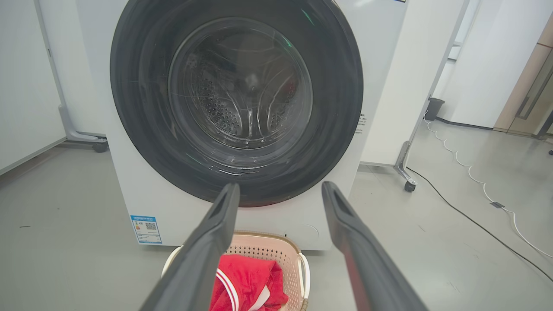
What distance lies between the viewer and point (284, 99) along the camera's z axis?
17.67 inches

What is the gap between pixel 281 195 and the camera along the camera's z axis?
482 mm

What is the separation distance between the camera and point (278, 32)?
0.363 m

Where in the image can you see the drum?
(233, 112)
